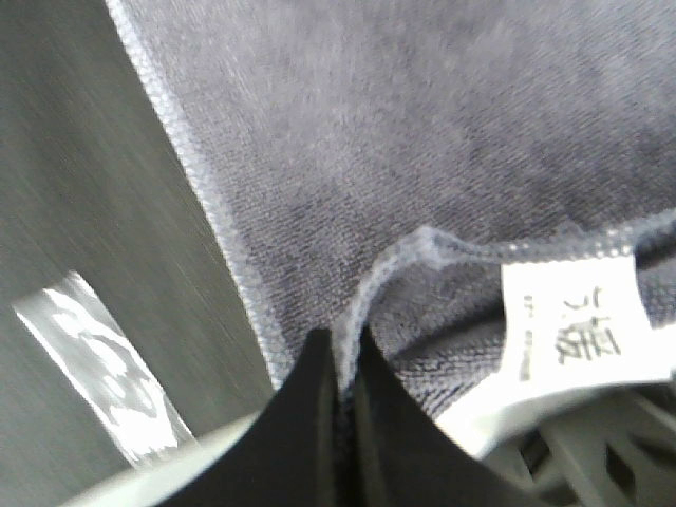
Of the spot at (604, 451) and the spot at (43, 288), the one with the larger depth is the spot at (604, 451).
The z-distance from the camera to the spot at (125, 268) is 28.0cm.
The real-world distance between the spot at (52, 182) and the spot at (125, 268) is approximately 5.6cm.
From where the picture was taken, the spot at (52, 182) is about 26.5cm away.
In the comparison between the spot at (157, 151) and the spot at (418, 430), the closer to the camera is the spot at (418, 430).
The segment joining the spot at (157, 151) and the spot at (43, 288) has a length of 10.2cm.
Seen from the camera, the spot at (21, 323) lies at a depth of 29.1cm.
